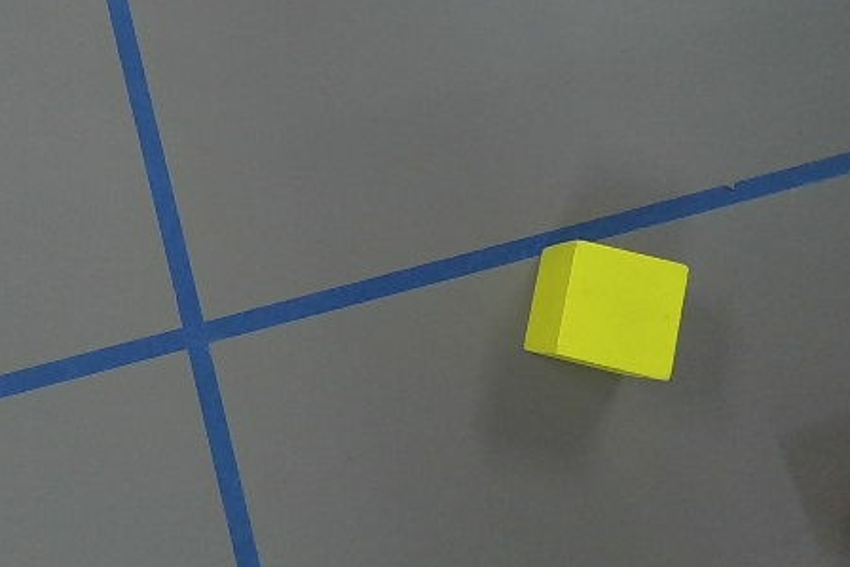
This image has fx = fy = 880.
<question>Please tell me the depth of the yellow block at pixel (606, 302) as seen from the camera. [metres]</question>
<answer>0.37</answer>
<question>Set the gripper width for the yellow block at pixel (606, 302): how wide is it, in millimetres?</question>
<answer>61</answer>
